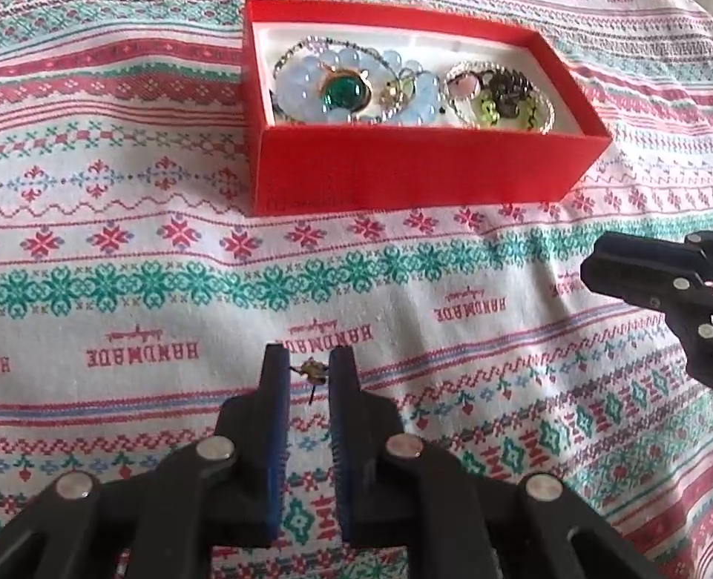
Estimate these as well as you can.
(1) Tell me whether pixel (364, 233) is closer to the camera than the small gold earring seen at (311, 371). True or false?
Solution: false
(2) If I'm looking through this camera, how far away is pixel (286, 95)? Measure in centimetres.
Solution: Pixel (286, 95) is at a depth of 17.6 centimetres.
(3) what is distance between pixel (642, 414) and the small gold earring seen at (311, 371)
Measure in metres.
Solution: The small gold earring seen at (311, 371) lies at a distance from pixel (642, 414) of about 0.164 metres.
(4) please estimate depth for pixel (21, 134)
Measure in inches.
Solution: From where the picture was taken, pixel (21, 134) is about 6.4 inches away.
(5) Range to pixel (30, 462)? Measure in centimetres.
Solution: The depth of pixel (30, 462) is 12.1 centimetres.
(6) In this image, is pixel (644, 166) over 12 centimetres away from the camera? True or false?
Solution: true
